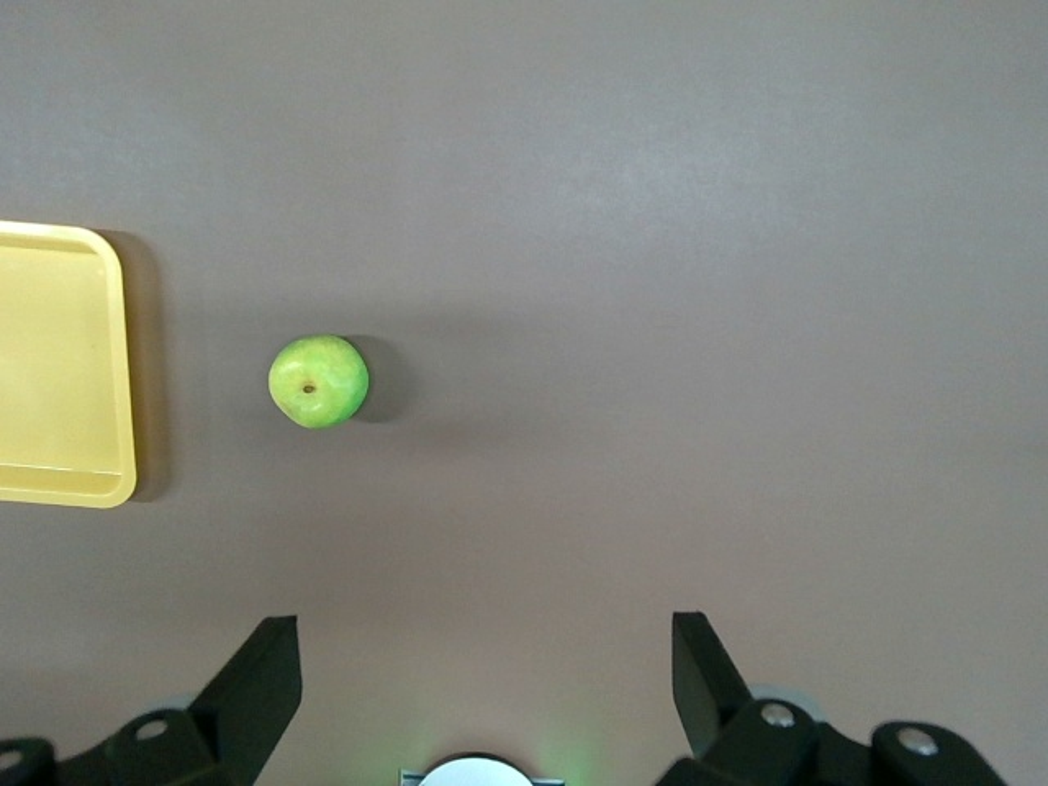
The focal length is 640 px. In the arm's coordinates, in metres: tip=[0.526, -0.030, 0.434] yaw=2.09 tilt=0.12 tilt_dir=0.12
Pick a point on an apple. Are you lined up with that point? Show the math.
Apple: pixel (318, 382)
Where the gripper would land: (533, 352)
Error right in the image ~ -0.178 m
Error up in the image ~ -0.013 m
Image right, in the arm's axes = (cos(yaw), sin(yaw)) = (cos(2.09), sin(2.09)) = (-0.496, 0.868)
Image up, in the arm's axes = (-sin(yaw), cos(yaw)) = (-0.868, -0.496)
Move = error right * image right + error up * image up = -0.178 * (-0.496, 0.868) + (-0.013) * (-0.868, -0.496) = (0.100, -0.148) m
Target = tip + move = (0.526, -0.030) + (0.100, -0.148) = (0.626, -0.178) m
Length of the move = sqrt(0.100**2 + (-0.148)**2) = 0.179 m
Lined up (within 0.02 m)? 0.179 >= 0.02, so no
